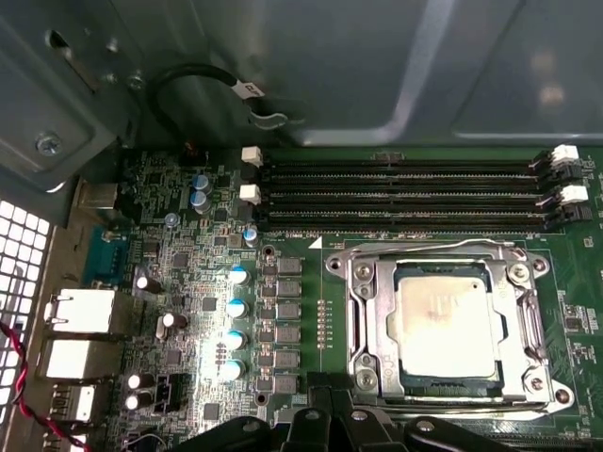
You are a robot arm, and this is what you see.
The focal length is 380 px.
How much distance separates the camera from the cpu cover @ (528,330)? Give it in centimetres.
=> Looking through the camera, the cpu cover @ (528,330) is about 15.9 cm away.
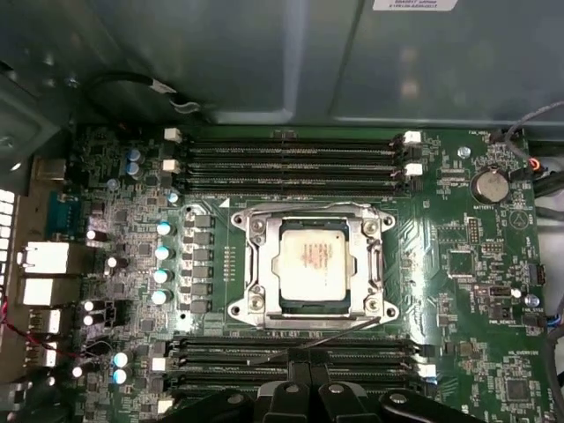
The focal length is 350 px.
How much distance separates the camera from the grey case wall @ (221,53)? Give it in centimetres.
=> Looking through the camera, the grey case wall @ (221,53) is about 16.4 cm away.
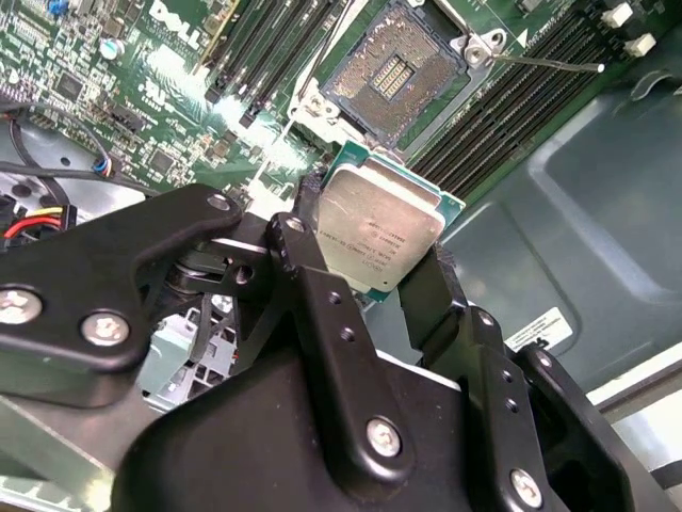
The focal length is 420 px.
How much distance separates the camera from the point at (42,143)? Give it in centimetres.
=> Looking through the camera, the point at (42,143) is about 25.5 cm away.
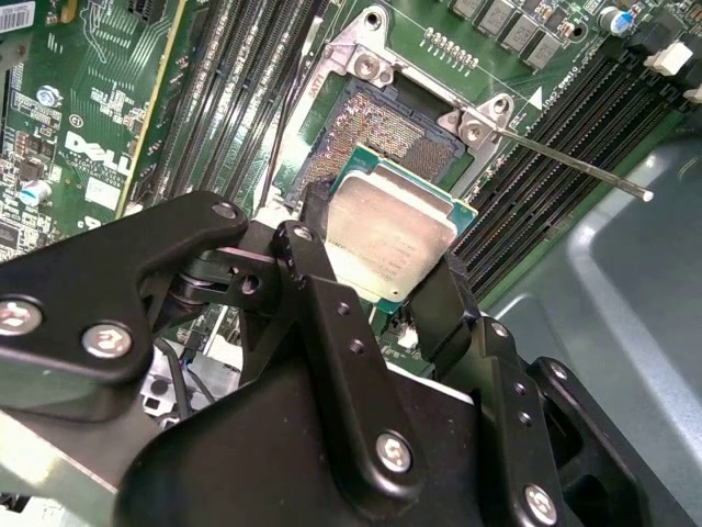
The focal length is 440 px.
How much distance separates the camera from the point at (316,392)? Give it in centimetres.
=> Looking through the camera, the point at (316,392) is about 7.5 cm away.
